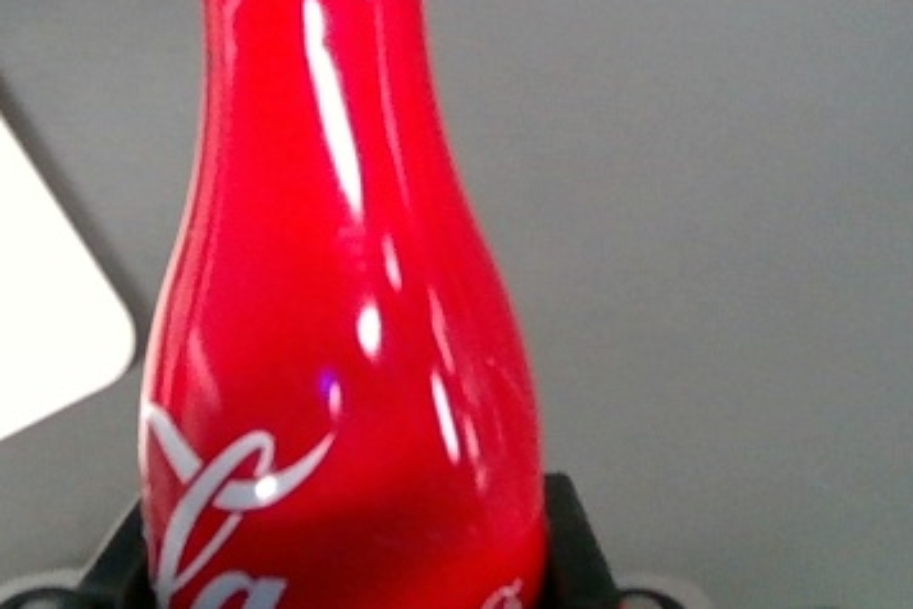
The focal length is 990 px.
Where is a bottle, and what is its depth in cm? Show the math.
Position in the image: (338, 410)
Edge pixels: (164, 289), (505, 289)
Span in the image = 505 - 164 = 341 px
True span ≈ 4.0 cm
Distance = focal length · true span / span in the image = 990 · 4.0 / 341 = 11.6 cm
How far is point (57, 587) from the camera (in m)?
0.114
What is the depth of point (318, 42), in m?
0.109
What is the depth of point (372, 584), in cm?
10.6
